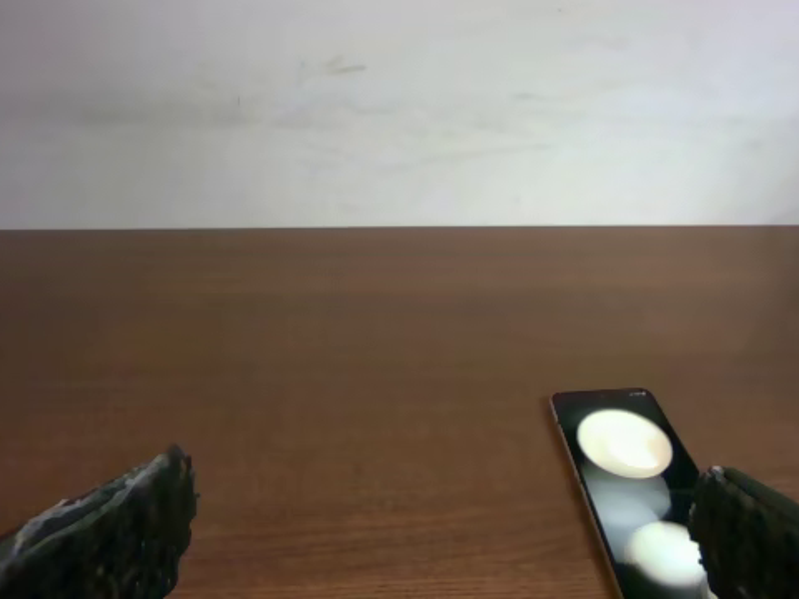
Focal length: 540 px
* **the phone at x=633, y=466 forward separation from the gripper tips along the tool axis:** 0.166 m
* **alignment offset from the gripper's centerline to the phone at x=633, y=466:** Right: 0.103 m / down: 0.149 m
